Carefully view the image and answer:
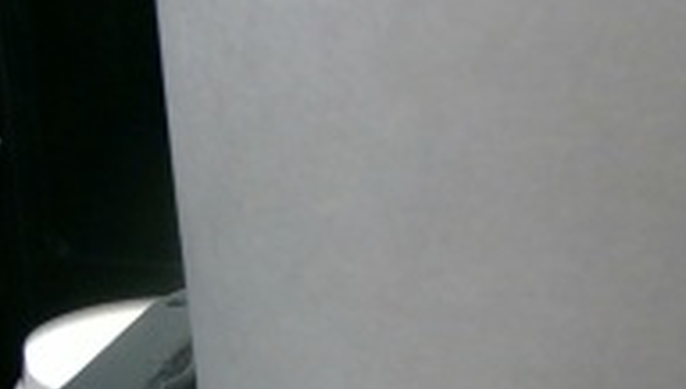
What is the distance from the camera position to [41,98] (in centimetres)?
151.4

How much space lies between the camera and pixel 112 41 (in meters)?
1.489

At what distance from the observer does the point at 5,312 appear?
151.5 centimetres

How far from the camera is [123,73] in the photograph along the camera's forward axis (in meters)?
1.492

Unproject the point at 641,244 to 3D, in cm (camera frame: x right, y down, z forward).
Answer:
(1.8, 0.3, 4.5)

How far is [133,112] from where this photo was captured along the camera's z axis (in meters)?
1.495

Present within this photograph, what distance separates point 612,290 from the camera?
0.150 ft

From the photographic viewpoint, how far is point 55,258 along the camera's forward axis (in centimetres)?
154.8

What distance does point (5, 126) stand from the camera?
1432 mm

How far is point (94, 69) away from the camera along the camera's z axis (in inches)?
59.10
